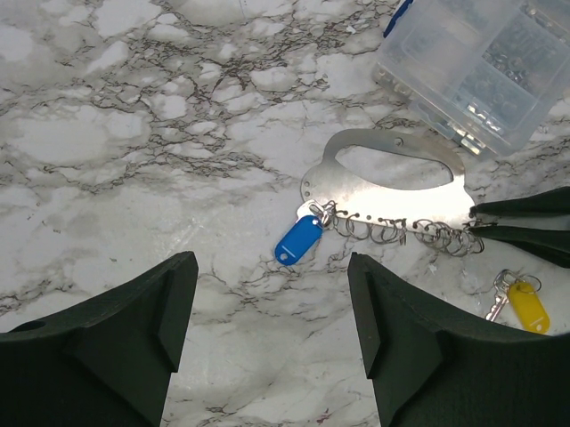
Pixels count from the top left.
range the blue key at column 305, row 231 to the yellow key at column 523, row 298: 191 mm.
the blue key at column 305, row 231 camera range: 287 mm.
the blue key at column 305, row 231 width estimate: 21 mm.
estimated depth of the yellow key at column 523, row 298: 289 mm.
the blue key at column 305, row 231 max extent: 49 mm.
